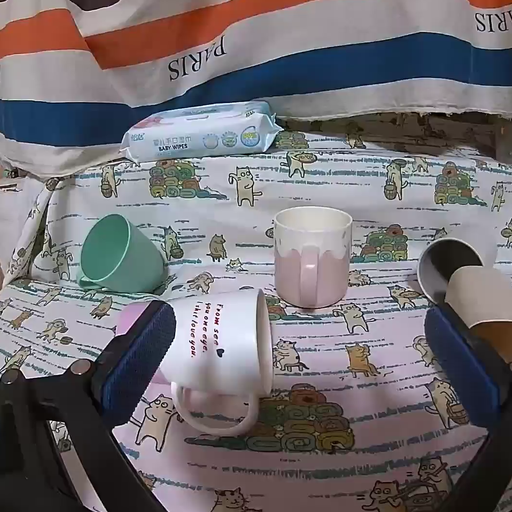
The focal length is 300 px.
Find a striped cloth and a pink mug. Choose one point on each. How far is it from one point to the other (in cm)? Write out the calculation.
Striped cloth: at (131, 6), depth ≈ 30.3 cm
Pink mug: at (311, 237), depth ≈ 27.8 cm
Difference in the image plane ≈ 41.7 cm
Depth difference = 30.3 - 27.8 = 2.5 cm
Straight-line distance = √(difference in the image plane² + depth difference²) = √(41.7² + 2.5²) = 41.8 cm
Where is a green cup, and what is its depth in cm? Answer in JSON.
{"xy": [123, 268], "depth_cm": 29.2}
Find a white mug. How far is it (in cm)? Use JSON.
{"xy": [220, 351], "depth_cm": 16.2}
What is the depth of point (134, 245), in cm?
31.0
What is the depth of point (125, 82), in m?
0.38
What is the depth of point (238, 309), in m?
0.18
